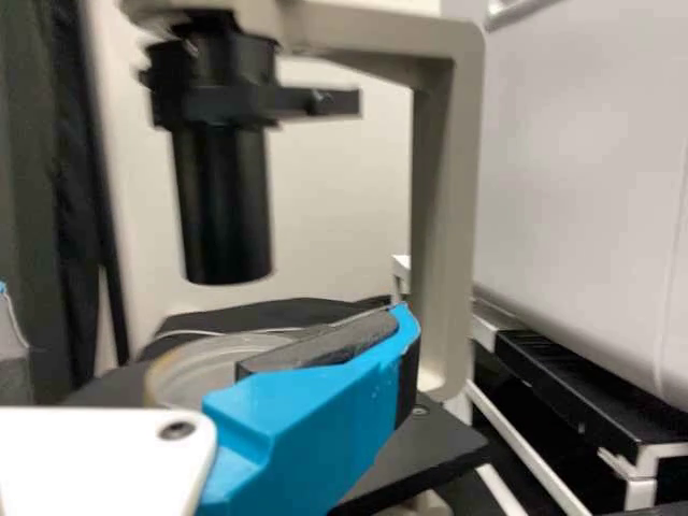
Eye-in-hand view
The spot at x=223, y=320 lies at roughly 95.5 centimeters from the camera.
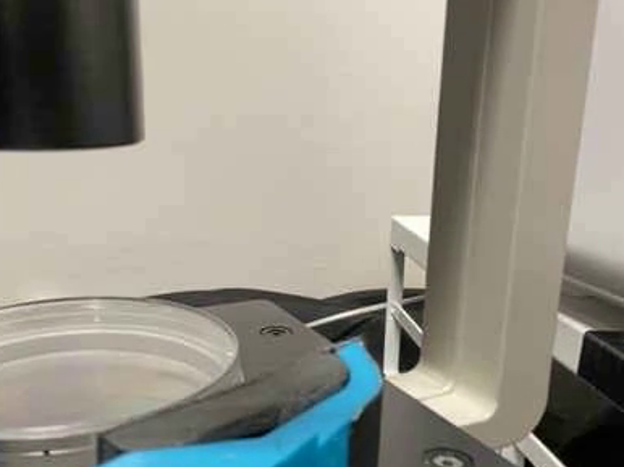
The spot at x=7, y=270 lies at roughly 88.4 centimeters from the camera.
